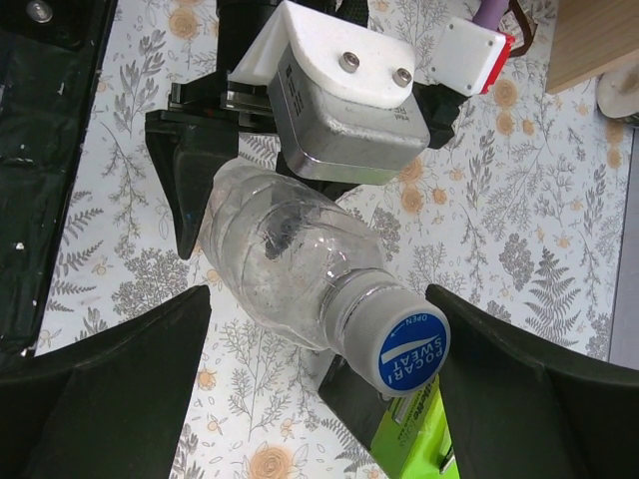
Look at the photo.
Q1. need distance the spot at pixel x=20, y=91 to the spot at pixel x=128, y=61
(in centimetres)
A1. 9.7

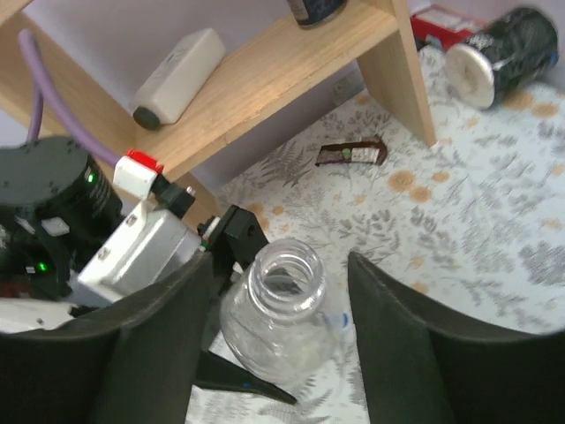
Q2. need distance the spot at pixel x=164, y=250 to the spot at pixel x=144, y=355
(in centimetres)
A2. 8.6

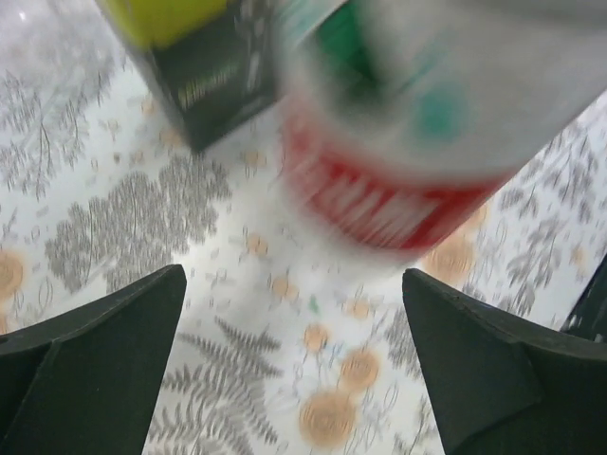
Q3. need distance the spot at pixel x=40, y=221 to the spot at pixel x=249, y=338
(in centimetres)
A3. 16.1

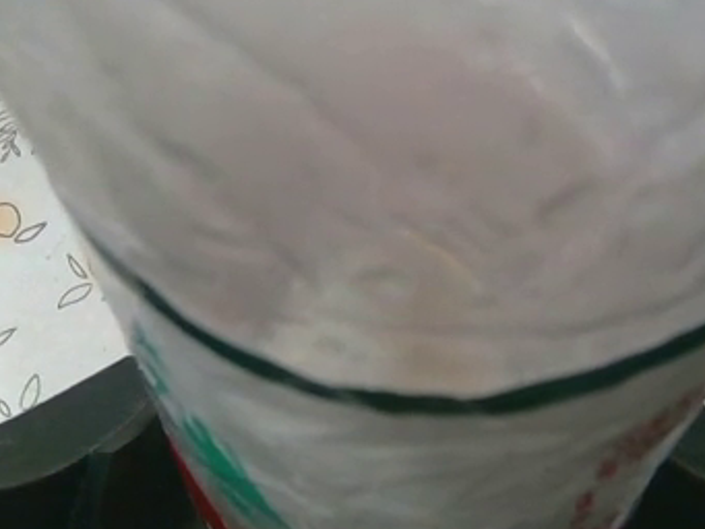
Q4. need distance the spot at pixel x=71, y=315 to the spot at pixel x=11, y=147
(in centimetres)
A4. 4.7

